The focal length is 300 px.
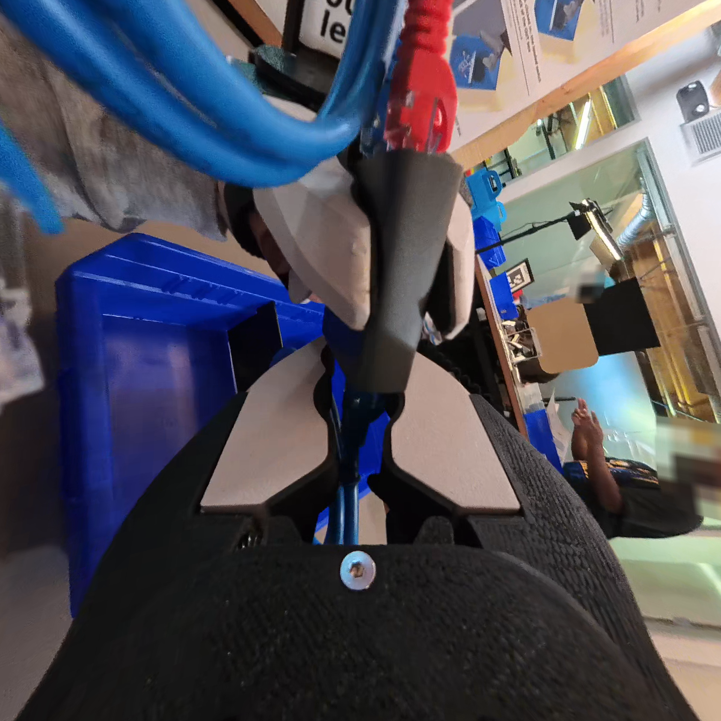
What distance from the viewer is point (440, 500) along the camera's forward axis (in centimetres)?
6.5

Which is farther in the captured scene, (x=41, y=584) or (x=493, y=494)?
(x=41, y=584)

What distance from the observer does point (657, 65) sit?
2827 millimetres

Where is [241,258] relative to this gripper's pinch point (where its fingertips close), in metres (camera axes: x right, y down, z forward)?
(-0.148, -0.119, 0.234)

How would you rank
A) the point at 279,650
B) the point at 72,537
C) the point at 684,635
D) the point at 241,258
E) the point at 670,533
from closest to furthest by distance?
the point at 279,650 < the point at 72,537 < the point at 241,258 < the point at 670,533 < the point at 684,635

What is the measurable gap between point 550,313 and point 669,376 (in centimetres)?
268.9

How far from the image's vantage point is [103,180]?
0.15m

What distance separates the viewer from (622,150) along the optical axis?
3.05 m

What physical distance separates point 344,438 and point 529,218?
422.9 cm

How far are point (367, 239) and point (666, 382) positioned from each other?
4277 mm

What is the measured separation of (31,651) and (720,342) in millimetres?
4270

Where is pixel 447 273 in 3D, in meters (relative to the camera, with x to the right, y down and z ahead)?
(0.023, -0.023, 0.079)

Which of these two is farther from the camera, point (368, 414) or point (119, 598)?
point (368, 414)

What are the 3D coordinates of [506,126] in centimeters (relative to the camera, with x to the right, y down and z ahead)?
(21.6, -34.8, 45.0)

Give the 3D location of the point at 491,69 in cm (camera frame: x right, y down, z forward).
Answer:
(18.1, -40.1, 41.7)

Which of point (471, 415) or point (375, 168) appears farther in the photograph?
point (471, 415)

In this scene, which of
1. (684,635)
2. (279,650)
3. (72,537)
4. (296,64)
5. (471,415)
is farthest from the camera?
(684,635)

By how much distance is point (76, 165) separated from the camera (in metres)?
0.15

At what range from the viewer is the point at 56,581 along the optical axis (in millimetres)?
184

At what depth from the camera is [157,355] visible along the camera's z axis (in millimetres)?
264

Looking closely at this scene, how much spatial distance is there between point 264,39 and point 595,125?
4.50 m

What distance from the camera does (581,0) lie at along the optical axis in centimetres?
39.1

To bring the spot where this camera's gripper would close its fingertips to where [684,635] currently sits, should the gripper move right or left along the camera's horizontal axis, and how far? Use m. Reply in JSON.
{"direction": "right", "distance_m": 3.062}

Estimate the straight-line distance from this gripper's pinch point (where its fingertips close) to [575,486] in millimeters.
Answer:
1911

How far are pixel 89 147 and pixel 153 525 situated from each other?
0.18 metres

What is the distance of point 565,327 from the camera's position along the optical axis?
1.43 meters

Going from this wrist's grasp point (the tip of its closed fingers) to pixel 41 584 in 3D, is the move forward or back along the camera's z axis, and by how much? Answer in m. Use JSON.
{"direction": "forward", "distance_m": 0.035}
